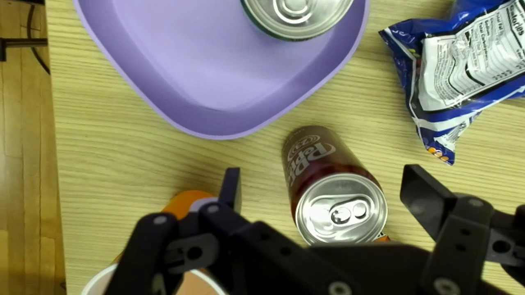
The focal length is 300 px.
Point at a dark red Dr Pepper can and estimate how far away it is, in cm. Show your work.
Pixel: (338, 201)
Opposite edges: (288, 192), (374, 177)
Apparent size = √((374 - 288)² + (192 - 177)²) = 87 px
True size ≈ 4.9 cm
Depth = focal length × true size / apparent size = 300 × 4.9 / 87 = 16.9 cm
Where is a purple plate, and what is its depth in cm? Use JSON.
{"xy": [221, 77], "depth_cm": 24.8}
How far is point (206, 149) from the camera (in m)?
0.270
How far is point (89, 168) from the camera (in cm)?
27.4
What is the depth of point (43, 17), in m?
0.908
